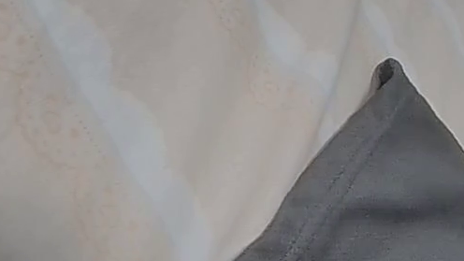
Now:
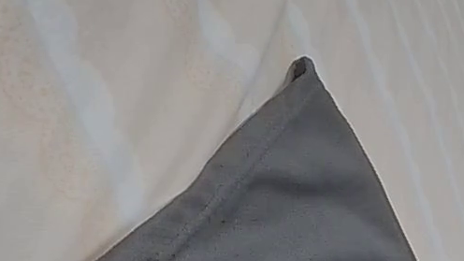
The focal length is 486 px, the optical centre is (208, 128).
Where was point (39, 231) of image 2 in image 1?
out of view
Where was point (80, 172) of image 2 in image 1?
[128, 225]
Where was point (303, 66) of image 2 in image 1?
[389, 70]
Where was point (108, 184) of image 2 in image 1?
[163, 237]
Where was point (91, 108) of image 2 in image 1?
[135, 147]
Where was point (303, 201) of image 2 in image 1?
[406, 230]
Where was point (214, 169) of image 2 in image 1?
[295, 205]
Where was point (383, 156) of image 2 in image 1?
out of view
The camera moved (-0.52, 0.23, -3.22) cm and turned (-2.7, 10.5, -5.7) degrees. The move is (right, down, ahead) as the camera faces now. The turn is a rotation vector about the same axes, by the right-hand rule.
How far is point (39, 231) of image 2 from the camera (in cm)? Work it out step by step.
Match in image 1: out of view, so can't triangulate
Depth ~ 14.0 cm
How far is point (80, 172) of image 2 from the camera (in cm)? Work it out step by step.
Match in image 1: (128, 225)
Lens distortion: small
Without the rotation = (128, 225) rotated by (2.7, -10.5, 5.7) degrees = (25, 192)
Disparity in x = 25 - 80 = -55 px
Pixels from centre = 25 - 208 = -183 px
Depth = (focal length * move right - pixels from centre * move ahead) / disparity = (486 * (-0.52) - (-183) * (-3.22)) / (-55) = (-252.72 - 589.26) / (-55) = -841.98 / (-55) = 15.3 cm
